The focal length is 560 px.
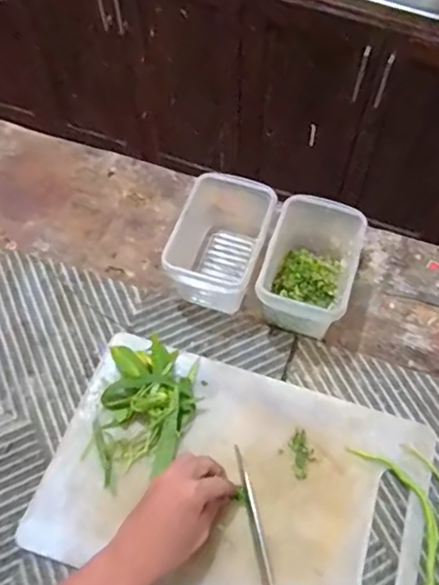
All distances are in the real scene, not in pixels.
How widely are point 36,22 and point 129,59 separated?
353 mm

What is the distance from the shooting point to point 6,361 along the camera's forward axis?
689 mm

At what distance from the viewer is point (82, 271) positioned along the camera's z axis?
75.7 cm

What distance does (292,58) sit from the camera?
140.2 centimetres

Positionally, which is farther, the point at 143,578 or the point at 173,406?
the point at 173,406

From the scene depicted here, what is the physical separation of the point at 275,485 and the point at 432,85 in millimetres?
1052

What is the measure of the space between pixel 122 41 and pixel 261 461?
1290 millimetres

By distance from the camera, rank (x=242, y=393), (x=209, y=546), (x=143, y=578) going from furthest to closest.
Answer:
(x=242, y=393)
(x=209, y=546)
(x=143, y=578)

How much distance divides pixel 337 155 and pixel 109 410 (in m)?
1.14

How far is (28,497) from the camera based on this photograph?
0.61 meters

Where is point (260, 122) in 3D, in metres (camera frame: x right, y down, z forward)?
(0.119, -0.492, 1.591)

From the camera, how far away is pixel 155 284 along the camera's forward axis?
74.4 centimetres

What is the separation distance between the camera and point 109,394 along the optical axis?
64.6 centimetres

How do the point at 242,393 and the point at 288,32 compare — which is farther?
the point at 288,32

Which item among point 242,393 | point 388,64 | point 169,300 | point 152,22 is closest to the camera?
point 242,393

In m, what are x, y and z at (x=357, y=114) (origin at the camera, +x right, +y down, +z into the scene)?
(0.358, -0.461, 1.404)

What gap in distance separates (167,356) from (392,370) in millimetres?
273

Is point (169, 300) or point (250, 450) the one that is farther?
point (169, 300)

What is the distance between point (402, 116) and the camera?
136.0cm

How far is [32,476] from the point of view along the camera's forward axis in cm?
62.2

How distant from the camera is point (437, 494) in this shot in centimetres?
59.4

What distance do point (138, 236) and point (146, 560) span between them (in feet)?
1.40

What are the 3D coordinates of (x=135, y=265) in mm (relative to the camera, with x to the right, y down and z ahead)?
(-113, -37, 761)
